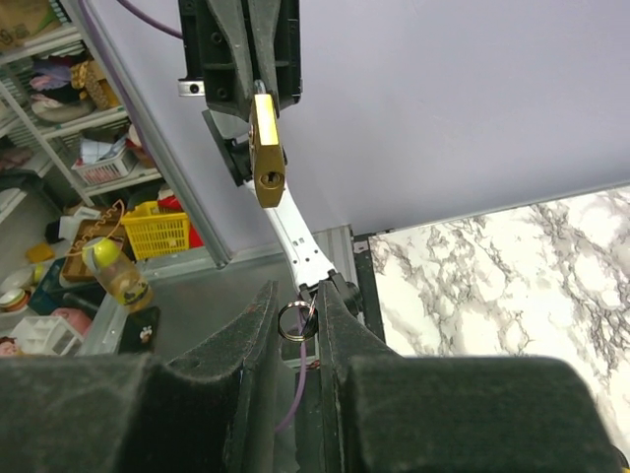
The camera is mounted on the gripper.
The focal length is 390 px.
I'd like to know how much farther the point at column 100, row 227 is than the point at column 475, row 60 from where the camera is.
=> ~1.425 m.
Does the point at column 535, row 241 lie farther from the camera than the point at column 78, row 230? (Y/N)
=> N.
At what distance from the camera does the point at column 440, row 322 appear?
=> ~0.632 m.
